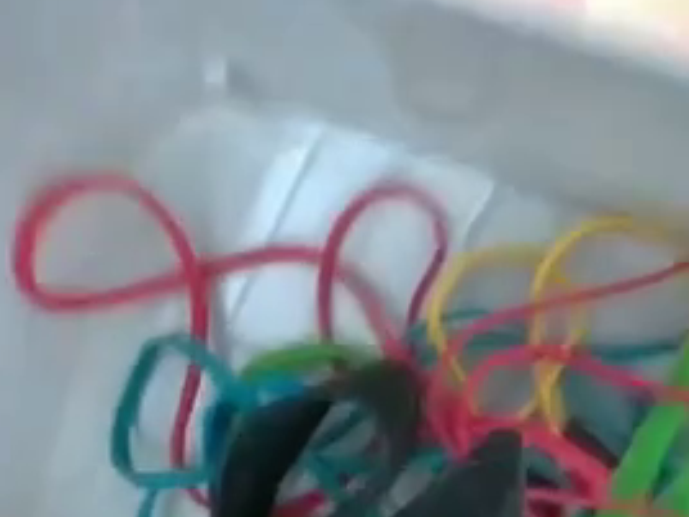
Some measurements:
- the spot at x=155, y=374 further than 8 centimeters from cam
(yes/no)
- yes
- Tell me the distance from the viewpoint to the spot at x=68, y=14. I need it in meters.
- 0.137 meters
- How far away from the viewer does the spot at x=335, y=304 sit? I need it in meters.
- 0.175 meters
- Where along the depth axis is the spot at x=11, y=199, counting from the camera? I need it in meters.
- 0.153 meters
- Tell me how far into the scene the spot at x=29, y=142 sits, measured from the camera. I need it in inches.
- 5.9 inches
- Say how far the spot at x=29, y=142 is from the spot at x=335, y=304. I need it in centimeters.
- 6.1 centimeters
